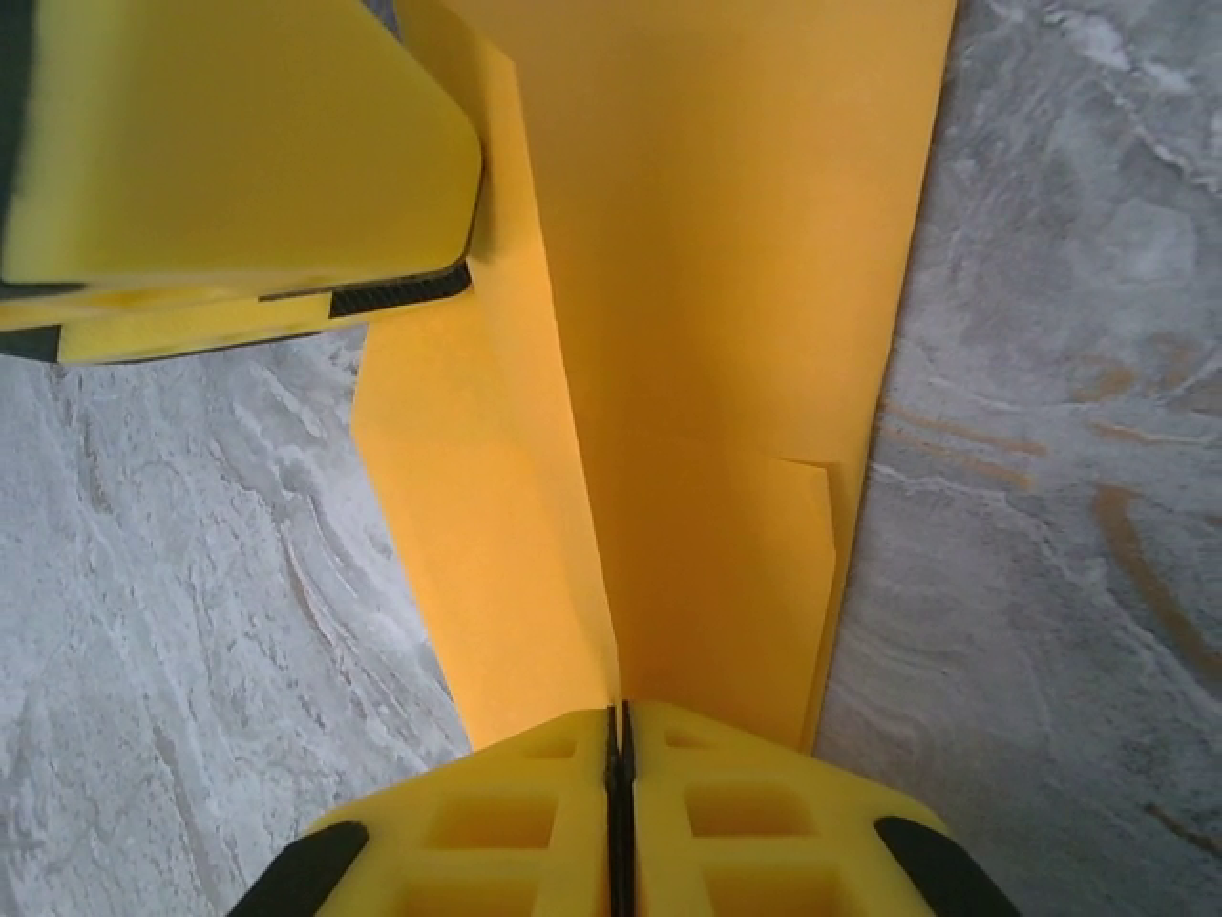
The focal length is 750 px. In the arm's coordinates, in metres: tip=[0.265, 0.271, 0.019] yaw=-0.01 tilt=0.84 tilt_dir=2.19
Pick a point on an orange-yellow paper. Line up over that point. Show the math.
Orange-yellow paper: pixel (669, 344)
Spot straight below the gripper: (645, 735)
Gap right in the picture ≈ 0.008 m
Gap up in the picture ≈ 0.051 m
Picture right, in the arm's axes = (cos(yaw), sin(yaw)) = (cos(-0.01), sin(-0.01)) = (1.000, -0.010)
Picture up, in the arm's axes = (-sin(yaw), cos(yaw)) = (0.010, 1.000)
Move = gap right × picture right + gap up × picture up = 0.008 × (1.000, -0.010) + 0.051 × (0.010, 1.000) = (0.009, 0.051) m
Target = tip + move = (0.265, 0.271) + (0.009, 0.051) = (0.274, 0.322) m
Length of the move = √(0.009² + 0.051²) = 0.052 m
Lined up to begin with (within 0.02 m)? 0.052 ≥ 0.02, so no
